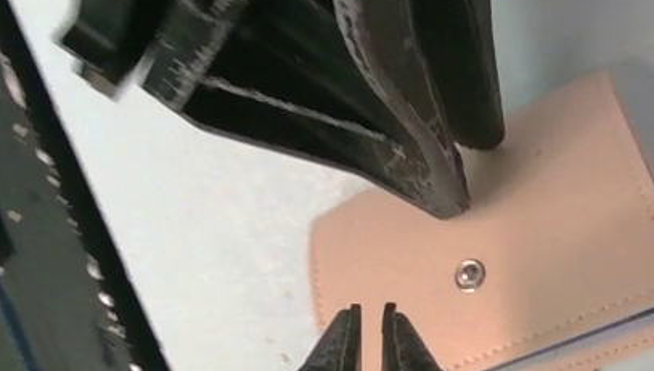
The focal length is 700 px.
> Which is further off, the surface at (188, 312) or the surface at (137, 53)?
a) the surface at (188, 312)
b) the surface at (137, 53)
a
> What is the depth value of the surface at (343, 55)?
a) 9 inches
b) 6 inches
b
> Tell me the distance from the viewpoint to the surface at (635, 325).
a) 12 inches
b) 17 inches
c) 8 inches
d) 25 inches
c
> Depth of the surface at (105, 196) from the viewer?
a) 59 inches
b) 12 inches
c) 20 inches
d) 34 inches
b
